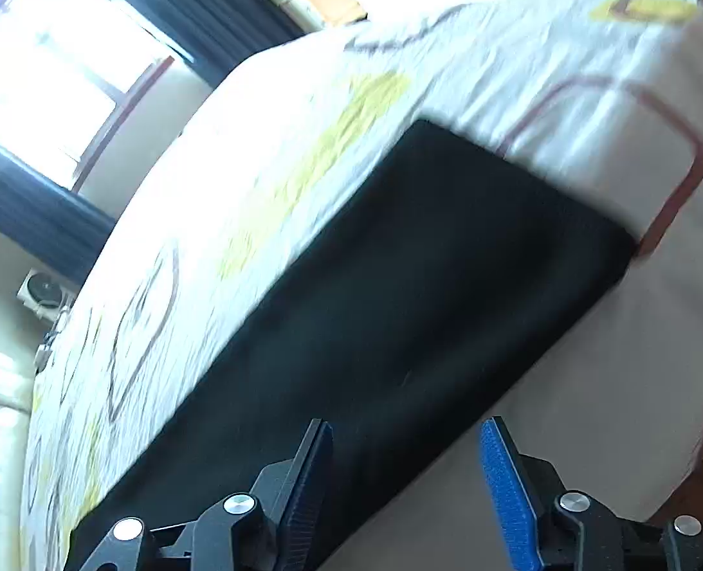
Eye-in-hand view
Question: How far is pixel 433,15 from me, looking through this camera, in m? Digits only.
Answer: 0.402

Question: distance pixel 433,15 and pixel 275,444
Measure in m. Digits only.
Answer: 0.487

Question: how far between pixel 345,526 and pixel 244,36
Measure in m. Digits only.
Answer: 3.068

